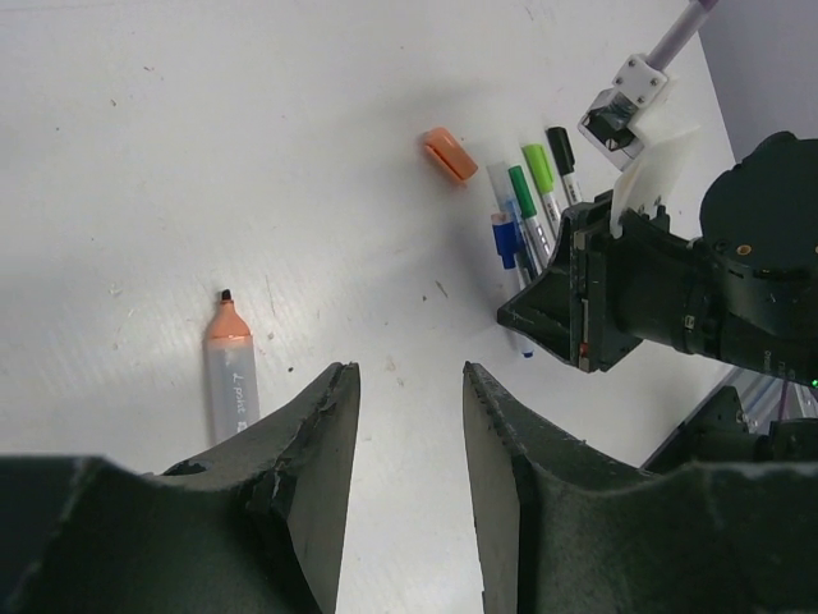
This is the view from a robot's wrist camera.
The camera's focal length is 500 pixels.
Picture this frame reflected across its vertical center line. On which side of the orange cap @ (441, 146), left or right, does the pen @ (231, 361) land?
right
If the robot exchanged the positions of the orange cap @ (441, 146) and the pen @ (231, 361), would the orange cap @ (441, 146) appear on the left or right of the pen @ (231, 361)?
left
